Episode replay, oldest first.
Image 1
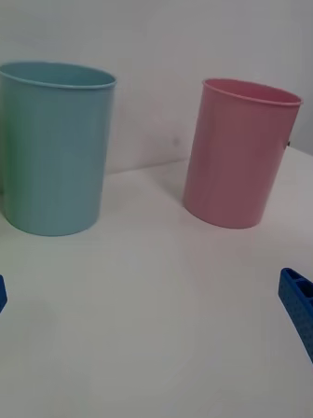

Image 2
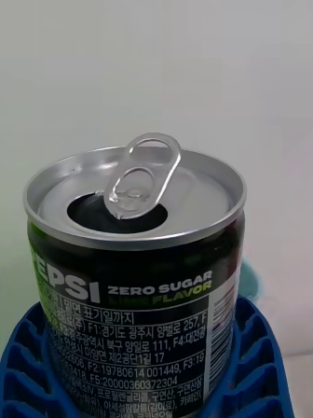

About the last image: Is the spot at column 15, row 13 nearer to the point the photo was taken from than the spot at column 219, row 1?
Yes
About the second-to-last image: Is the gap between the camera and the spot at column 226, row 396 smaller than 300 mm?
No
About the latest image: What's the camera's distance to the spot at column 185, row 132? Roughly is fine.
Approximately 386 mm
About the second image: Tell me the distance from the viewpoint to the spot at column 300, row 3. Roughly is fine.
Approximately 375 mm
